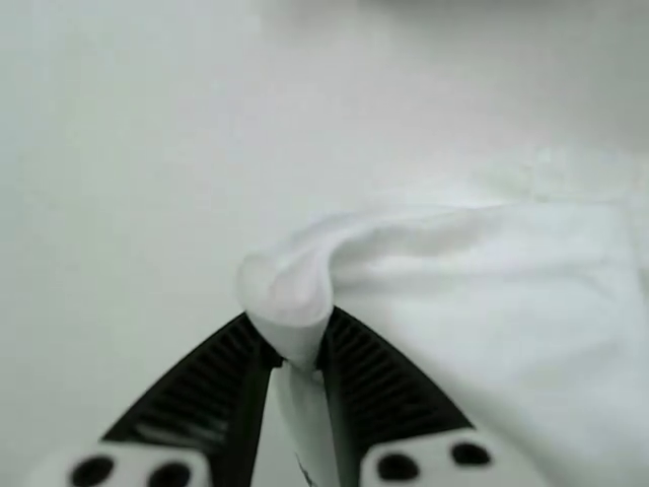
what is distance of pixel column 610, row 43 to the camera
I need it in millimeters. Number only. 147
Of the two, the white shirt at column 488, row 293 and pixel column 216, row 155, which is closest to the camera? white shirt at column 488, row 293
Please tell me the depth of pixel column 379, row 200 as seen from the camera. I need it in millimeters. Number only. 187
